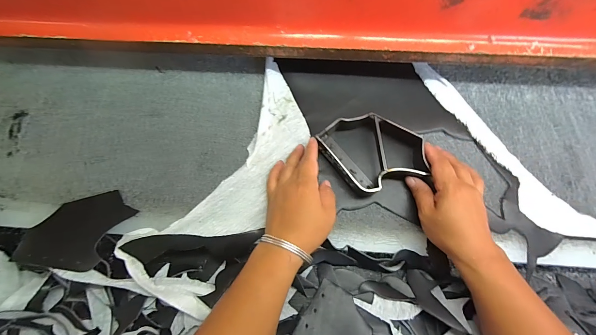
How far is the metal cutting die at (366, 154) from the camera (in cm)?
38.4
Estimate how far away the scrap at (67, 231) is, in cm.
36.4
